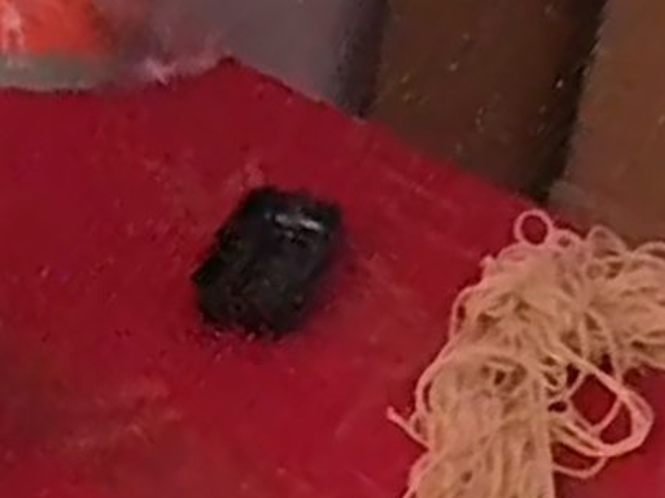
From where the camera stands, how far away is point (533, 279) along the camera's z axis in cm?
55.1

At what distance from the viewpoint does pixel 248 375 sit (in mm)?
611

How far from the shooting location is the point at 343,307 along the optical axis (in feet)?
1.99

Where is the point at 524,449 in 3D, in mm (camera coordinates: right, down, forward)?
(78, 83, 500)

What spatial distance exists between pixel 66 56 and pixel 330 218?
10.01 inches

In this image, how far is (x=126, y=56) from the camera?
0.80 meters

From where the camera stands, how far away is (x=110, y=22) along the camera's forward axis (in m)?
0.78

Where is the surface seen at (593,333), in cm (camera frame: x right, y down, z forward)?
(11.7, 3.9, 55.7)

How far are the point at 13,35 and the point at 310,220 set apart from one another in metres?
0.26

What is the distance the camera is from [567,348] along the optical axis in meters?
0.54

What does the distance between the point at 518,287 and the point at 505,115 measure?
1.432 ft

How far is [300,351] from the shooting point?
59.6 cm

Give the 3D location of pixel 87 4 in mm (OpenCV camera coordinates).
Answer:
(-159, -159, 772)

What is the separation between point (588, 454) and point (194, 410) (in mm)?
209

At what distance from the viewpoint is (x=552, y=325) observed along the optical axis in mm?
545

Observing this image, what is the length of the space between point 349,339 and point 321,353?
1.5cm

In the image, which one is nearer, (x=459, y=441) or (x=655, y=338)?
(x=459, y=441)

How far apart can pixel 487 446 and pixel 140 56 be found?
1.408ft

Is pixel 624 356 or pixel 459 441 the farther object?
pixel 624 356

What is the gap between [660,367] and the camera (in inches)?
22.50
